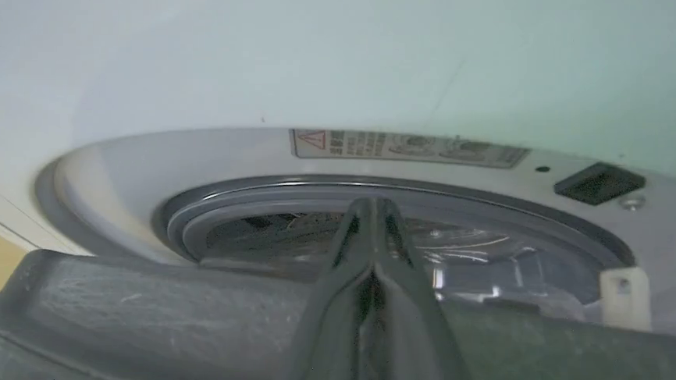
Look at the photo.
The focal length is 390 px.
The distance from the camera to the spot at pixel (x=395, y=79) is 8.1 centimeters.
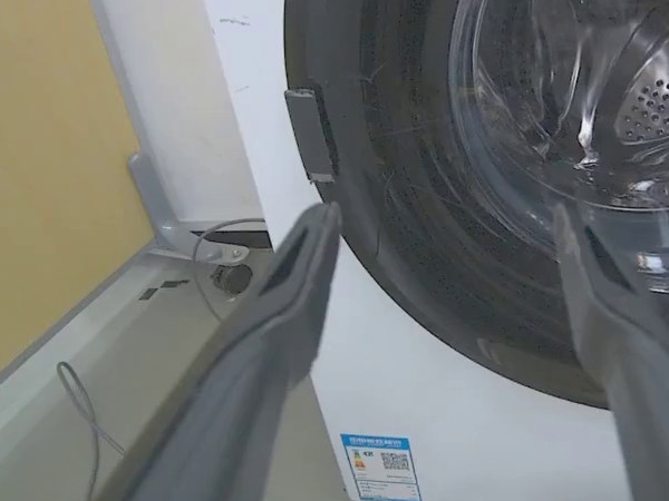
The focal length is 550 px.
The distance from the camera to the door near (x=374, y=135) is 34.4 centimeters.
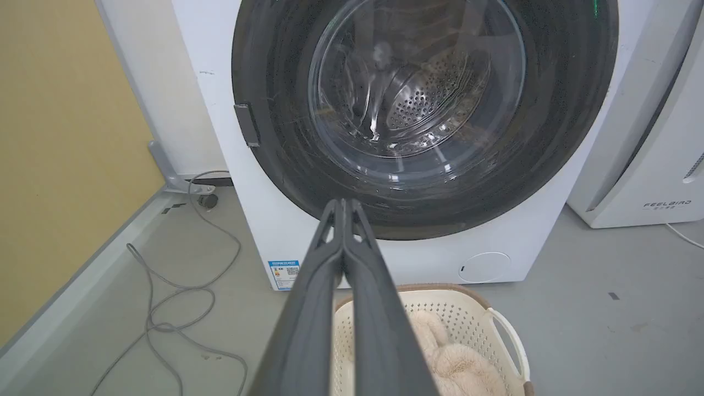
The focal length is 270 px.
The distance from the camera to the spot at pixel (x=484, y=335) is 45.3 centimeters.
